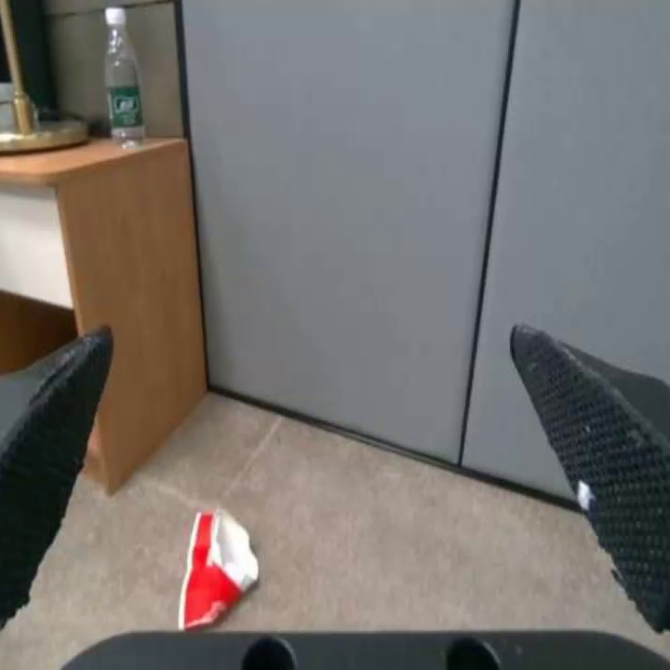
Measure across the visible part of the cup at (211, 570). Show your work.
Physical size ≈ 10.9 cm
Opposite edges: (187, 566), (258, 578)
Size in the image = sqrt((258 - 187)^2 + (578 - 566)^2) = 72 px
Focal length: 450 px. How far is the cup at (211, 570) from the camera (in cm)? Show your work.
Distance from the camera = focal length * physical size / size in the image = 450 * 10.9 / 72 = 68.1 cm
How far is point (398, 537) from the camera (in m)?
0.697
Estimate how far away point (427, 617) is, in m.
0.592
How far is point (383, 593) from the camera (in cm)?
62.4
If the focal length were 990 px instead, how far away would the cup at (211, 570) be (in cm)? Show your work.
Distance from the camera = focal length * physical size / size in the image = 990 * 10.9 / 72 = 149.9 cm
